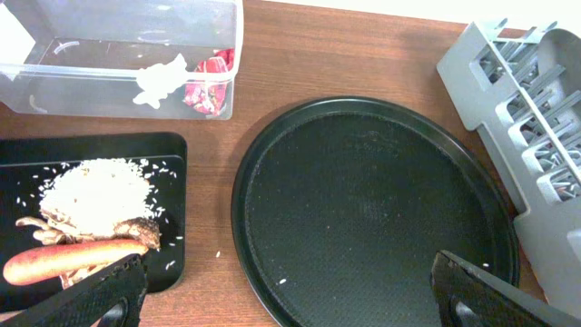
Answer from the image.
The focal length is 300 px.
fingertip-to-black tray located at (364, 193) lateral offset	4 in to the right
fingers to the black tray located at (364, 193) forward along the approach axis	11 in
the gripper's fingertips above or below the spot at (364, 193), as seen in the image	below
